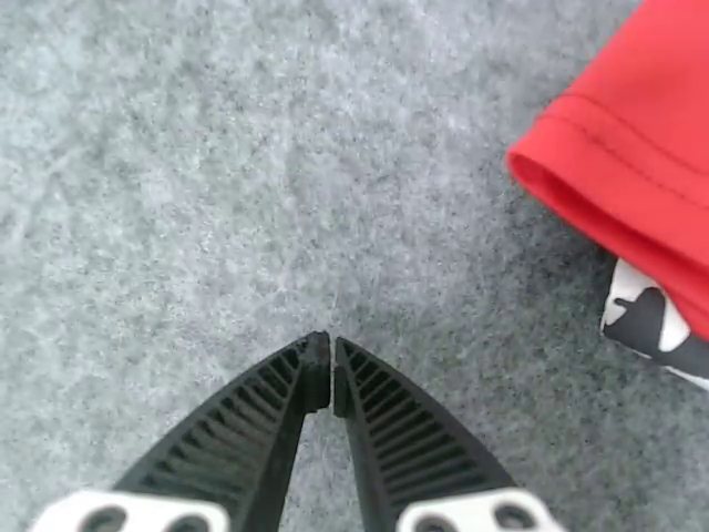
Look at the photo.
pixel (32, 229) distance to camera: 140 millimeters
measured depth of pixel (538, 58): 149 millimeters
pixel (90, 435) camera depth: 135 millimeters
